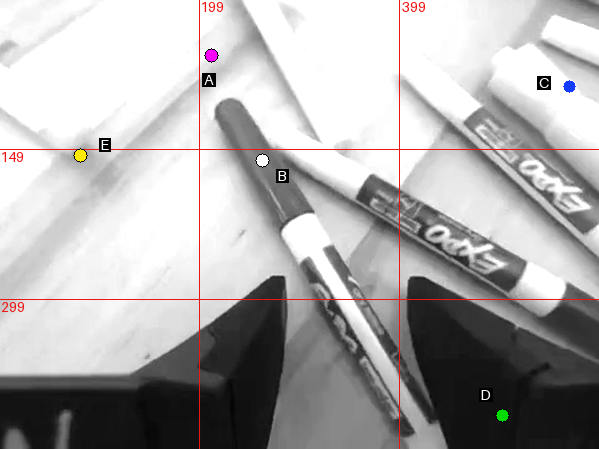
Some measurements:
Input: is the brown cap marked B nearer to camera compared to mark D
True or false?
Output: False
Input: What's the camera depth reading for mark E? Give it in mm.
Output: 123 mm from the camera.
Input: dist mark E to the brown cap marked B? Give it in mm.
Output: Best guess: 56 mm.
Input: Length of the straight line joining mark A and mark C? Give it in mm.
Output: Roughly 115 mm in a straight line.
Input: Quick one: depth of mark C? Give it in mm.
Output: 119 mm.
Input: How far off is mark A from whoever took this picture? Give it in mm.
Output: That's 139 mm.
